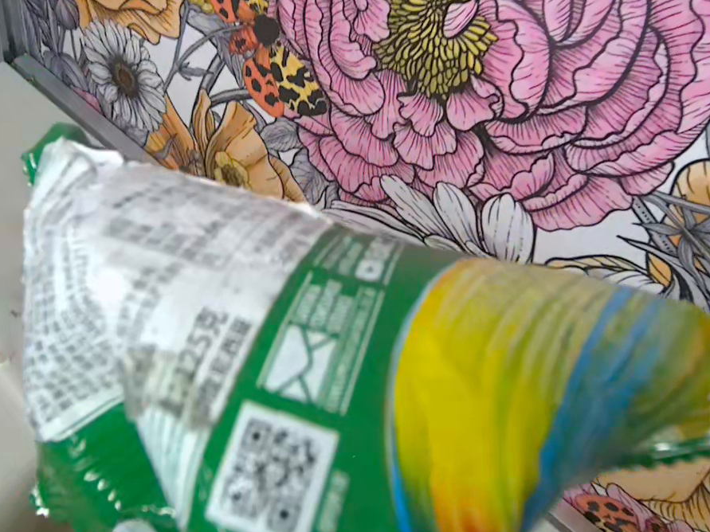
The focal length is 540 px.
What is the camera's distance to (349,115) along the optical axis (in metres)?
0.442

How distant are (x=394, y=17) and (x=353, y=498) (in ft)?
1.197

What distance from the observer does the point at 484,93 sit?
370 mm

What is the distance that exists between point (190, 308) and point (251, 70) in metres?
0.439

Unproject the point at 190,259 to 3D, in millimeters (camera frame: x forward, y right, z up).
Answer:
(80, -25, 1)

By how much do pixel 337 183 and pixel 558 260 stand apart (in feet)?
0.657

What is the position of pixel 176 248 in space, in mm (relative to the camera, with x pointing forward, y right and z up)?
(82, -28, 3)

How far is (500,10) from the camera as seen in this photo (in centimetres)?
33.4

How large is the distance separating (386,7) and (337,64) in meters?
0.065

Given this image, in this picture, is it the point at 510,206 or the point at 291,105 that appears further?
the point at 291,105

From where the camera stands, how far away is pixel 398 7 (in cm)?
36.8

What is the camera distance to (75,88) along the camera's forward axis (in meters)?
0.642

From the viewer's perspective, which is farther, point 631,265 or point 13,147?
point 13,147

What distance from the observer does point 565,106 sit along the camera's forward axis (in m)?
0.346

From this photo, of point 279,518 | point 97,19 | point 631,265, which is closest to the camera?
point 279,518

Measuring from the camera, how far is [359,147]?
0.454m

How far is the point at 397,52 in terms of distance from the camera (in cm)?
38.7
